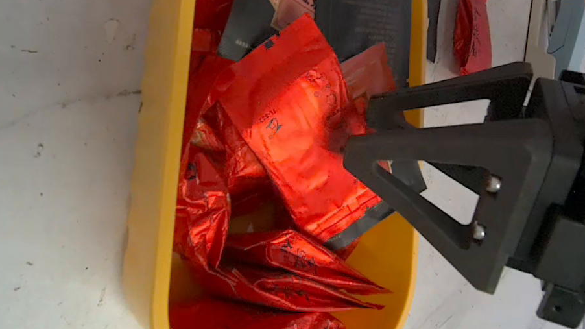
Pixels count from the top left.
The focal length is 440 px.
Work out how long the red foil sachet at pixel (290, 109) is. Roughly 4.0 in.
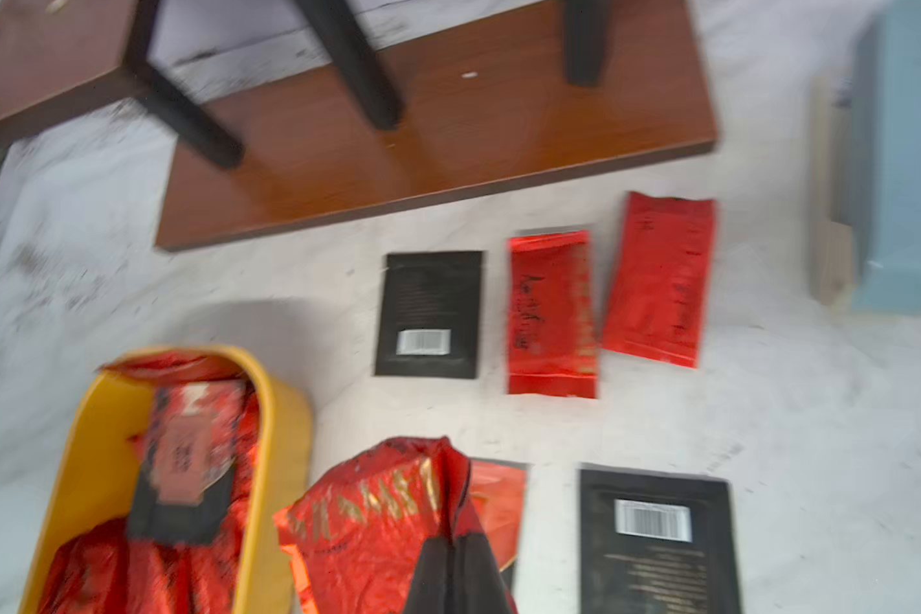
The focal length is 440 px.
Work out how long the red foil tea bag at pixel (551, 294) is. Roughly 4.0 in.
